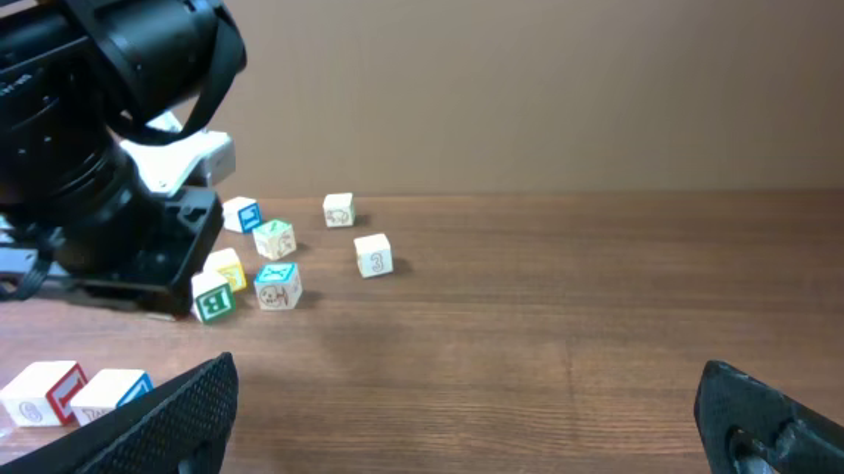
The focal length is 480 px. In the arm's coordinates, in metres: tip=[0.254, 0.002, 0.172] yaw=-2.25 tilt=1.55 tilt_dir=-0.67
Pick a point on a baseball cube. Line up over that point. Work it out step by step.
Baseball cube: at (44, 387)
Spot straight below the gripper: below the picture
Gap right in the picture: about -0.273 m
Gap up in the picture: about 0.149 m
Picture right, in the arm's axes = (cos(yaw), sin(yaw)) = (cos(-2.25), sin(-2.25)) = (-0.628, -0.778)
Picture up, in the arm's axes = (-sin(yaw), cos(yaw)) = (0.778, -0.628)
Move = gap right * picture right + gap up * picture up = -0.273 * (-0.628, -0.778) + 0.149 * (0.778, -0.628) = (0.287, 0.119) m
Target = tip + move = (0.254, 0.002) + (0.287, 0.119) = (0.541, 0.121) m
Distance to move = sqrt(0.287^2 + 0.119^2) = 0.311 m
Lined up already (within 0.02 m)? 0.311 >= 0.02, so no
